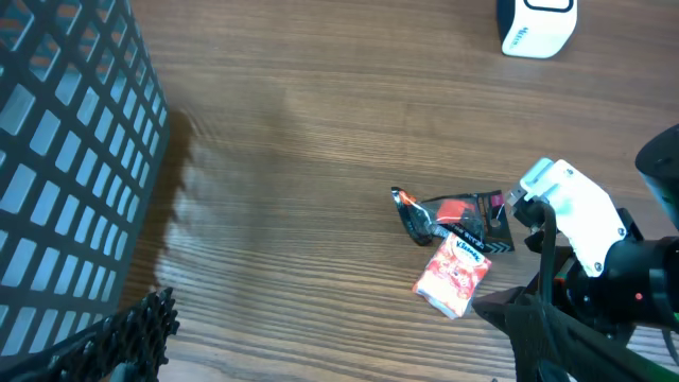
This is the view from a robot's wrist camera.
camera distance point (x=510, y=184) minus point (x=285, y=341) = 3.5 inches.
camera proximity point (x=650, y=162) vs point (x=188, y=178) = Point (x=650, y=162).
depth of point (x=145, y=22) = 19.1 inches.
point (x=188, y=178) / point (x=145, y=22) distance = 10.3 inches.
depth to point (x=456, y=230) = 14.6 inches.
point (x=441, y=255) distance to camera = 14.1 inches.
3D dist point (x=285, y=341) to point (x=441, y=255) = 7.1 inches.
